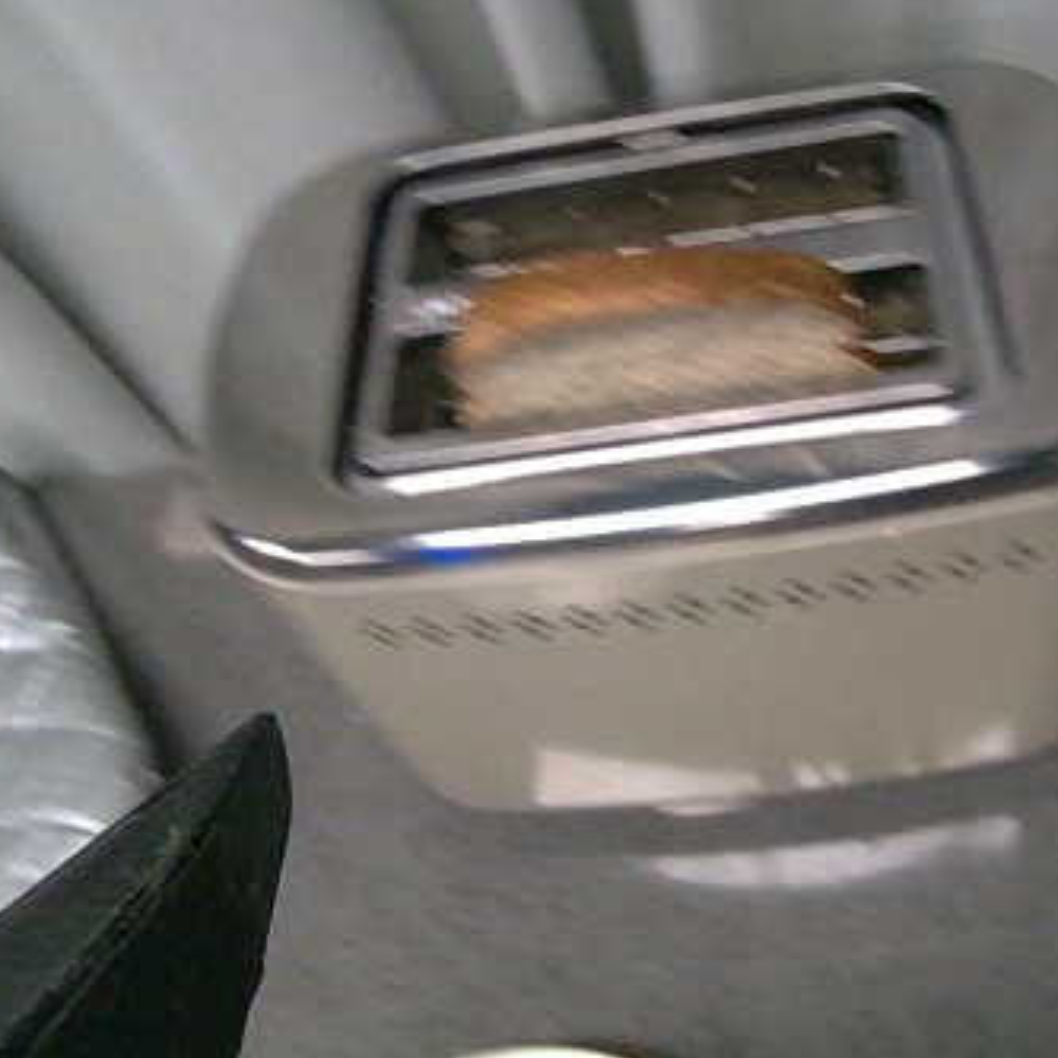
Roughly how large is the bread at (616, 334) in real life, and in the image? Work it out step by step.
Physical size ≈ 9.4 cm
Opposite edges: (447, 357), (860, 303)
Size in the image = sqrt((860 - 447)^2 + (357 - 303)^2) = 417 px
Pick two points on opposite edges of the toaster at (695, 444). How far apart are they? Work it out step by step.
Physical size ≈ 21.4 cm
Opposite edges: (642, 111), (753, 798)
Size in the image = sqrt((753 - 642)^2 + (798 - 111)^2) = 696 px
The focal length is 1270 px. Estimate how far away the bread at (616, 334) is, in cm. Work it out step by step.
Depth = focal length * physical size / size in the image = 1270 * 9.4 / 417 = 28.6 cm
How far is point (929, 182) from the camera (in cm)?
33.5
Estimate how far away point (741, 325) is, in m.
0.280
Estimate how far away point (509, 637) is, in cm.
32.1
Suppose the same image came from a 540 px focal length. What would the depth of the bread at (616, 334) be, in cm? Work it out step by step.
Depth = focal length * physical size / size in the image = 540 * 9.4 / 417 = 12.2 cm
